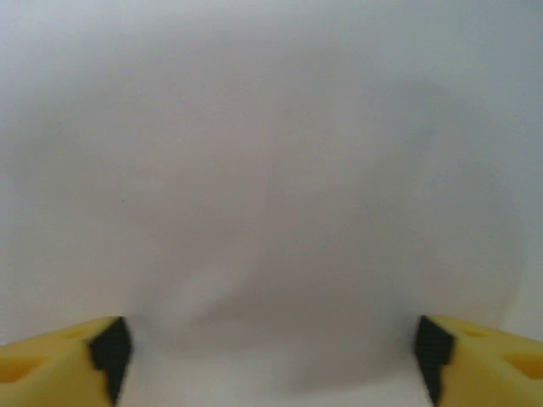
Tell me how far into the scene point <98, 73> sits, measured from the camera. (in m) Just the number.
0.094
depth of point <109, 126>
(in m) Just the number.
0.095
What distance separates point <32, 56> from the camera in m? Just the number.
0.093
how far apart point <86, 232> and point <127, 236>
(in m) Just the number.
0.012
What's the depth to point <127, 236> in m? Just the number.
0.098
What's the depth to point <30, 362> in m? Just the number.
0.071
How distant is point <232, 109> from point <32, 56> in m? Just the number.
0.058
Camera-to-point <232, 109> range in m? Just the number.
0.094
